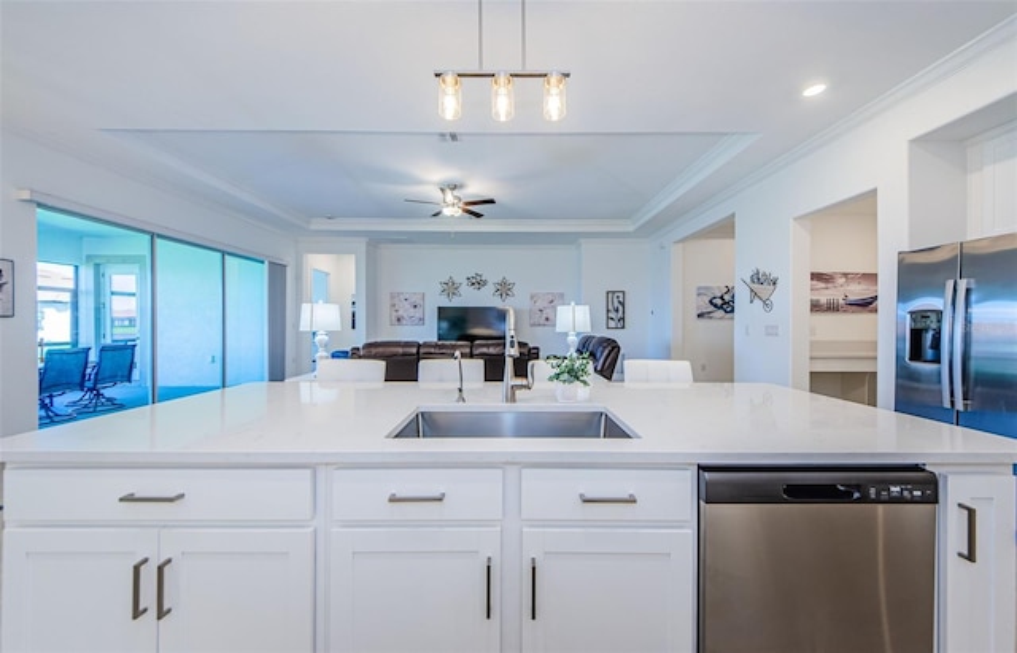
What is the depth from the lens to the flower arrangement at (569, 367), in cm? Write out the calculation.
Opposite edges: (546, 362), (592, 362)
Actual size across the view ≈ 19.4 cm
Size in the image = 592 - 546 = 46 px
Focal length ≈ 450 px
Distance = focal length * actual size / size in the image = 450 * 19.4 / 46 = 189.8 cm
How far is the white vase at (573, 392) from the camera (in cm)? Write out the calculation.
Opposite edges: (555, 392), (590, 392)
Actual size across the view ≈ 14.7 cm
Size in the image = 590 - 555 = 35 px
Distance = focal length * actual size / size in the image = 450 * 14.7 / 35 = 189.0 cm
